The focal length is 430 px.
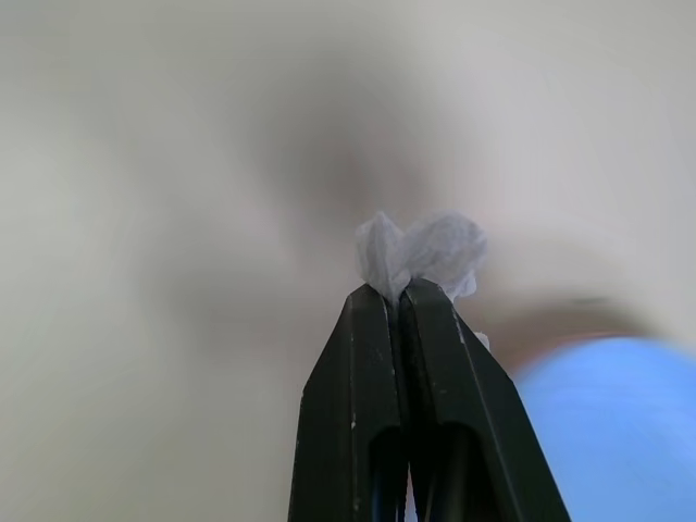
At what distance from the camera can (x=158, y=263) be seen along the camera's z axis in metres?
0.120

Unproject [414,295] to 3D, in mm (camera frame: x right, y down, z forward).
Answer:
(13, 7, 80)

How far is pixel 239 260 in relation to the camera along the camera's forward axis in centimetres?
12.9

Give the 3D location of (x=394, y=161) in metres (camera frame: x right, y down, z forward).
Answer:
(0.018, -0.035, 0.154)

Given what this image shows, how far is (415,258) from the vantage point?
0.304ft

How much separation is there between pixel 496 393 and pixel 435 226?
0.044m

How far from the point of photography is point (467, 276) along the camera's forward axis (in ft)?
0.345

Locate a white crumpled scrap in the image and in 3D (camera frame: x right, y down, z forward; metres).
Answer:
(422,250), at (0.017, -0.002, 0.094)

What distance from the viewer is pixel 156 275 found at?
0.392ft

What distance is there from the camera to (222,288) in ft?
0.413

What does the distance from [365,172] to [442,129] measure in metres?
0.038

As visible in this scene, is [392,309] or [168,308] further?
[168,308]

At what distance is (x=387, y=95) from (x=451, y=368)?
0.387 ft

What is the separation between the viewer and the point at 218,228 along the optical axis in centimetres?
12.8

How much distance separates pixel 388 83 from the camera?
155 millimetres

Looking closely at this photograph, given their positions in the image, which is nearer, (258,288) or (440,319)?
(440,319)

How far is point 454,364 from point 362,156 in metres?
0.099
